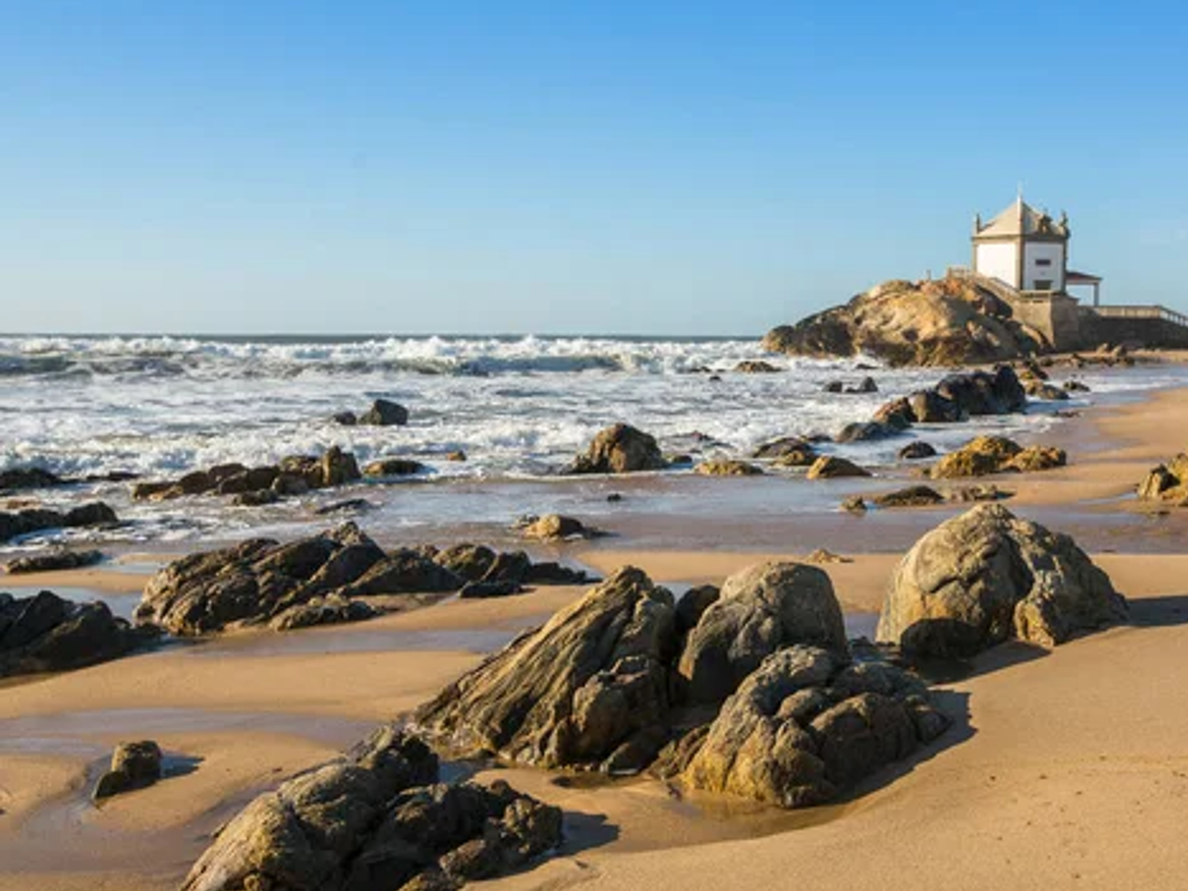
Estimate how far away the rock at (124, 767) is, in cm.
595.3
